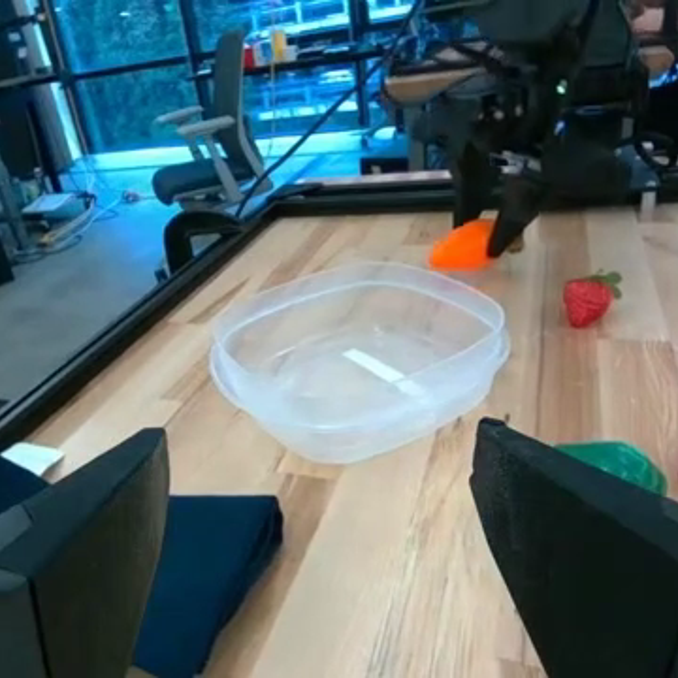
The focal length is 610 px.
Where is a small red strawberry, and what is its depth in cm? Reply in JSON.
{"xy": [588, 292], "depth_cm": 42.7}
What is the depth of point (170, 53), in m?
4.505
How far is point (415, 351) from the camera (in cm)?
43.0
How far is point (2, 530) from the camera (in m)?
0.068
